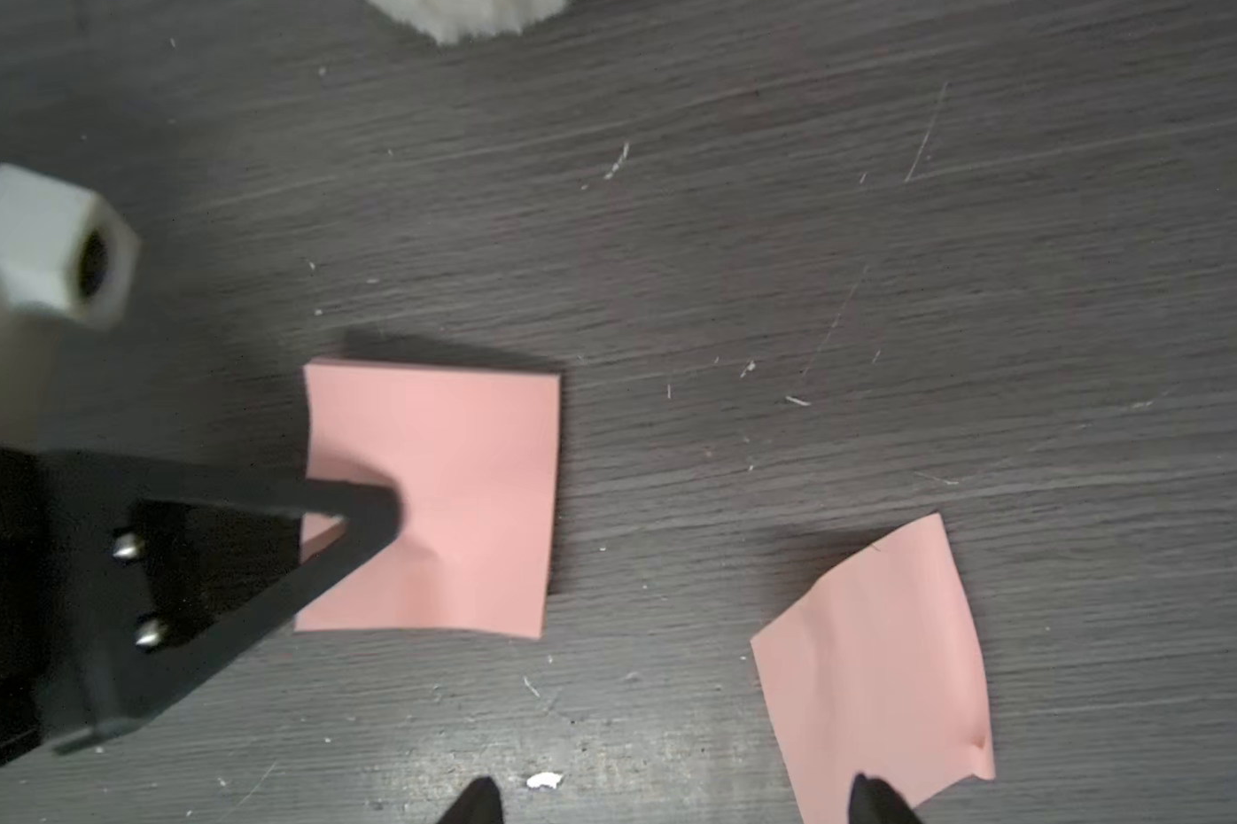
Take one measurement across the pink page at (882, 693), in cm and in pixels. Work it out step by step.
Physical size ≈ 6.7 cm
Endpoints: (773, 729), (982, 662)
Size in pixels = √((982 - 773)² + (729 - 662)²) = 219 px
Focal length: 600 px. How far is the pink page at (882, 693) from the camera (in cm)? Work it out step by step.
Depth = focal length × physical size / size in pixels = 600 × 6.7 / 219 = 18.4 cm
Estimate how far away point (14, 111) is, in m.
0.213
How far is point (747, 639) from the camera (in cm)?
19.5
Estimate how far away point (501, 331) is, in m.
0.197
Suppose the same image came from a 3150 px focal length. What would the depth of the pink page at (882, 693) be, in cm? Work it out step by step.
Depth = focal length × physical size / size in pixels = 3150 × 6.7 / 219 = 96.4 cm
